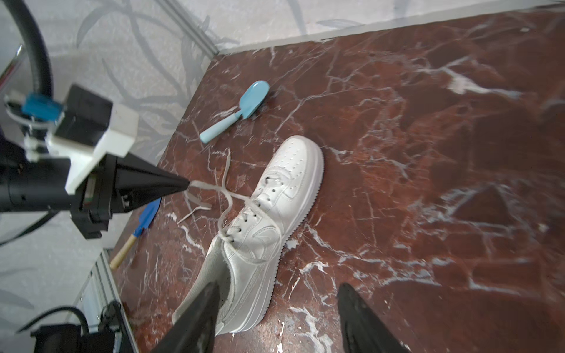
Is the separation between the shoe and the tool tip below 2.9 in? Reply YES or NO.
NO.

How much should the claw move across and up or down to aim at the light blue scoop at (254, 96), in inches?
Left: 1.7 in and up: 1.5 in.

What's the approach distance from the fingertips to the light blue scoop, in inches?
16.7 in.

